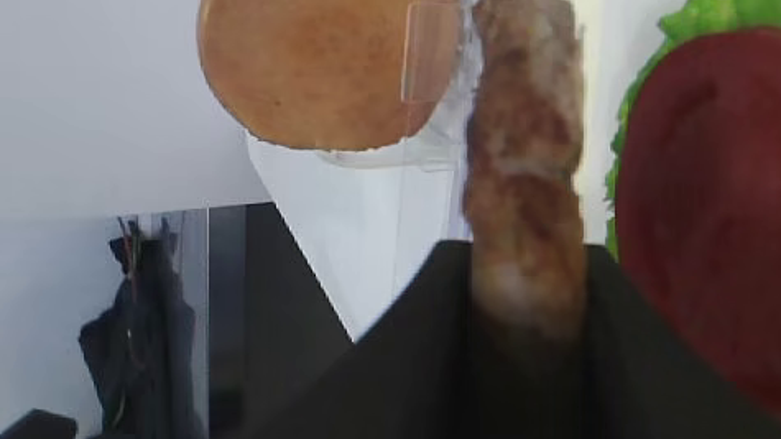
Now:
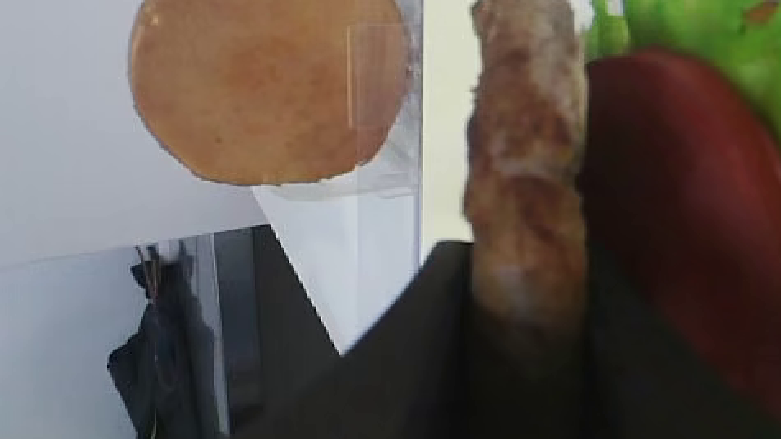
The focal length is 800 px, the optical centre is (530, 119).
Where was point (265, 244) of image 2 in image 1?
[262, 223]
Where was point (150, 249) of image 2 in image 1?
[131, 223]
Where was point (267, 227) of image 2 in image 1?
[268, 205]
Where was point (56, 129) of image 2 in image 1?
[65, 92]
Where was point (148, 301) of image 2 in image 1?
[125, 276]
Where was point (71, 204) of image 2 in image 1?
[73, 169]
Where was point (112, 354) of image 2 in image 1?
[84, 327]
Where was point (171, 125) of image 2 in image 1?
[234, 85]
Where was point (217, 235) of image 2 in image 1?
[212, 211]
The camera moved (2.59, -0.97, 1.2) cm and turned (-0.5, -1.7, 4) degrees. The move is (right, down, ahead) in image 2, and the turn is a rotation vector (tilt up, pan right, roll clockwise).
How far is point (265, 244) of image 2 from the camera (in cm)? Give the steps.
Match in image 1: (262, 223)
Lens distortion: small
Without the rotation = (262, 223) rotated by (0.5, 1.7, -4) degrees = (296, 232)
Disparity in x = 296 - 265 = 31 px
Pixels from centre = 296 - 530 = -234 px
Depth = (focal length × move right - pixels from centre × move ahead) / disparity = (800 × 2.59 - (-234) × 1.2) / 31 = (2072 - (-280.8)) / 31 = 2352.8 / 31 = 75.9 cm
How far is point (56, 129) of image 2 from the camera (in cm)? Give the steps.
Match in image 1: (65, 92)
Lens distortion: small
Without the rotation = (65, 92) rotated by (0.5, 1.7, -4) degrees = (95, 117)
Disparity in x = 95 - 56 = 39 px
Pixels from centre = 95 - 530 = -435 px
Depth = (focal length × move right - pixels from centre × move ahead) / disparity = (800 × 2.59 - (-435) × 1.2) / 39 = (2072 - (-522)) / 39 = 2594 / 39 = 66.5 cm
